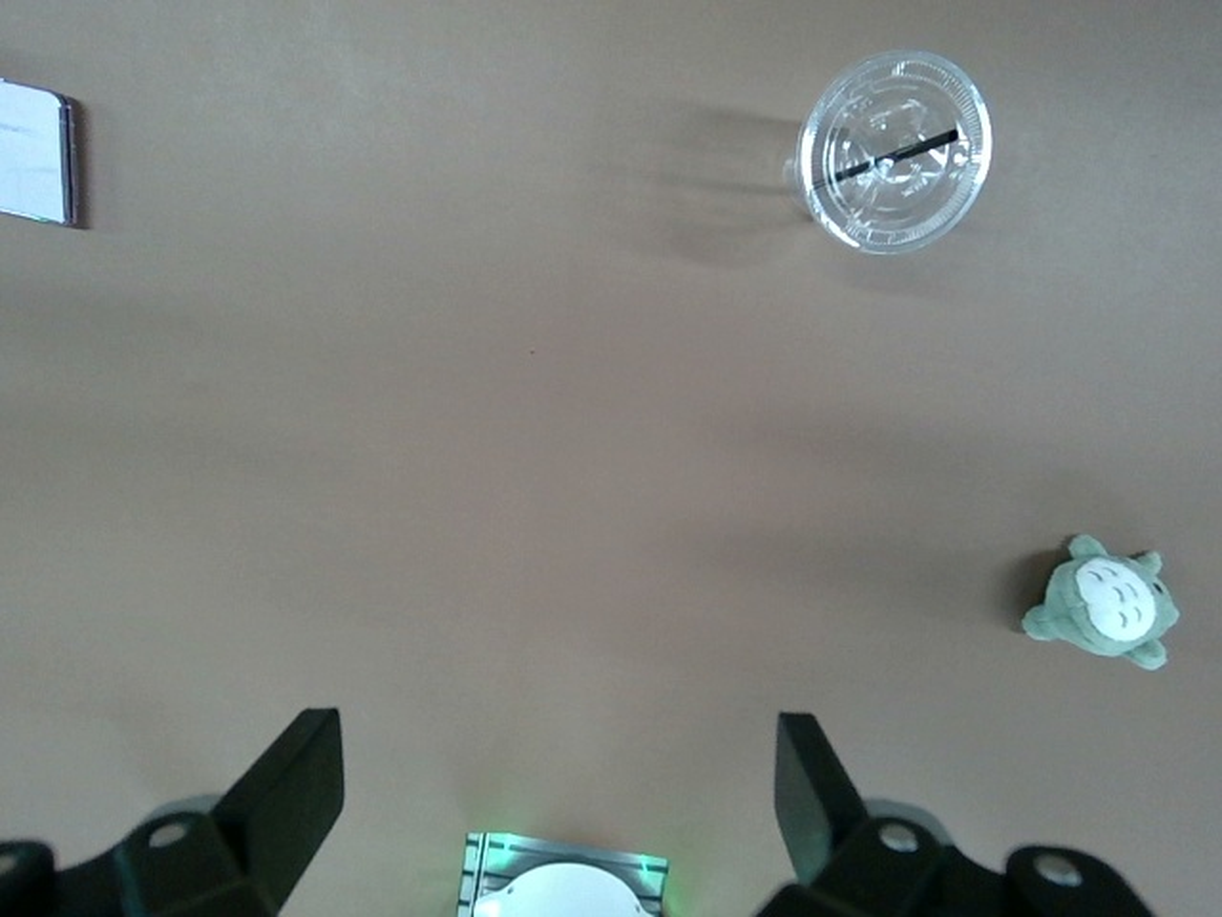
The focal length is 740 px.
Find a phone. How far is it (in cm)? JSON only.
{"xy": [35, 115], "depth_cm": 49.4}
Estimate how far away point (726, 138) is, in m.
0.509
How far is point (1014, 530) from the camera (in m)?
0.597
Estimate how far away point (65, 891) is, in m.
0.101
